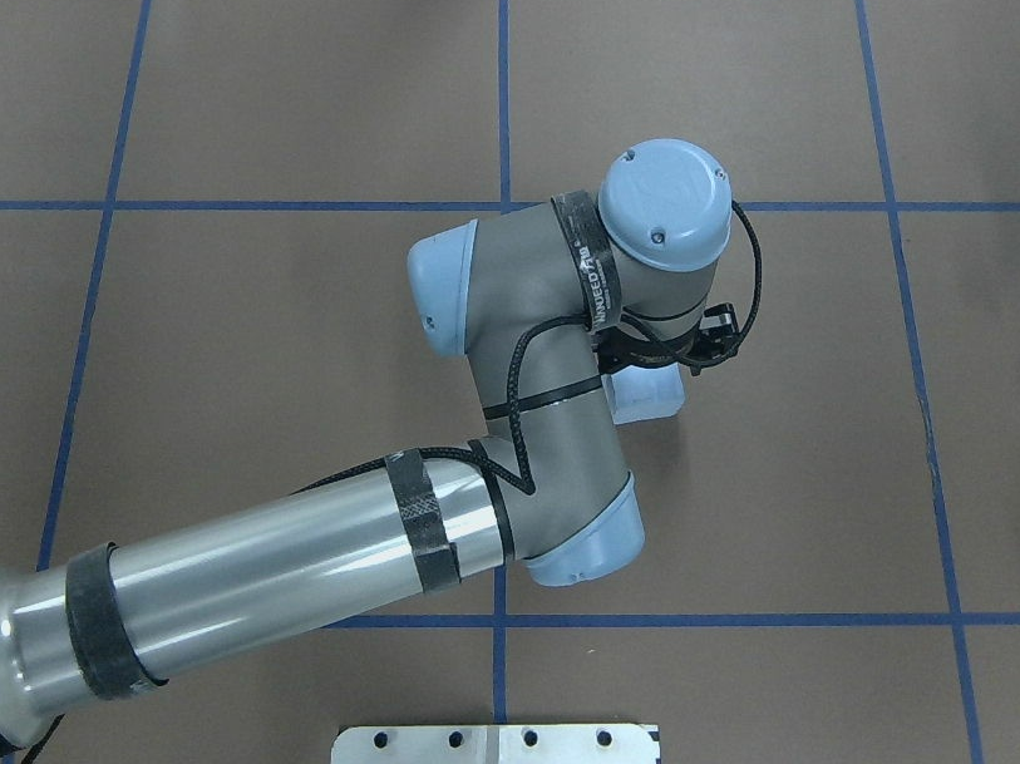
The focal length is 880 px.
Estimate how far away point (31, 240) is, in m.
0.881
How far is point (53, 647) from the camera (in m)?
0.436
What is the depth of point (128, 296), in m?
0.857
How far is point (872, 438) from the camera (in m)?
0.820
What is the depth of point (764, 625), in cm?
76.0
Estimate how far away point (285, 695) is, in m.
0.736
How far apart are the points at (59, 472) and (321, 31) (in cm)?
52.9
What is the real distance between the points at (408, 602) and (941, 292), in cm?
58.8
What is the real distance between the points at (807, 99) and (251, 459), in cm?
67.9
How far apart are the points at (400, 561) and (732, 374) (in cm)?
45.4
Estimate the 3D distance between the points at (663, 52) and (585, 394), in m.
0.581
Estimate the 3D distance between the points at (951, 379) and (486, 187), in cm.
49.2
